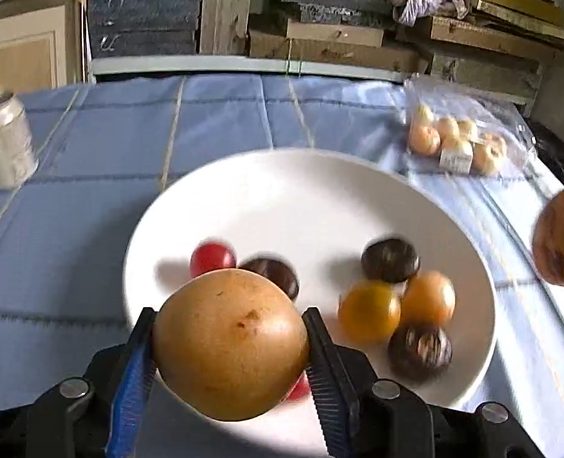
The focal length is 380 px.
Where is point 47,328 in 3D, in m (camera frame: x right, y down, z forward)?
(-0.155, 0.069, 0.213)

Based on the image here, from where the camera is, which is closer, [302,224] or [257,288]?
[257,288]

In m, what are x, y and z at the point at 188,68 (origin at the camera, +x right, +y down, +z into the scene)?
(-0.310, -0.556, 1.193)

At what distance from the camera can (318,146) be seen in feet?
1.368

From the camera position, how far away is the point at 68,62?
3.246ft

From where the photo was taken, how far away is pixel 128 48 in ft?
3.668

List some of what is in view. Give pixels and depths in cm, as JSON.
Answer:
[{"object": "red cherry tomato", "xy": [212, 258], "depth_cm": 23.7}, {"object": "big tan pear", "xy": [233, 344], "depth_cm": 9.1}, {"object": "white plate", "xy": [292, 184], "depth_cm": 33.0}]

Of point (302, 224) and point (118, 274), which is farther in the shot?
point (302, 224)

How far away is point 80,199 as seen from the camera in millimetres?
309

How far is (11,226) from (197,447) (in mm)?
248

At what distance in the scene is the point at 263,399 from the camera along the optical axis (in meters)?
0.093

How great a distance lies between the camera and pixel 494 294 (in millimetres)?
236

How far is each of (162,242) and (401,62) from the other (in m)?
1.292

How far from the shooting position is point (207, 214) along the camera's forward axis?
0.957 feet

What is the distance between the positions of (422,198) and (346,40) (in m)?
1.073

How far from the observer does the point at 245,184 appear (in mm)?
316

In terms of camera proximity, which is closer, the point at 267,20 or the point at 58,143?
the point at 58,143

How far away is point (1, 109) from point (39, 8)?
96.7cm
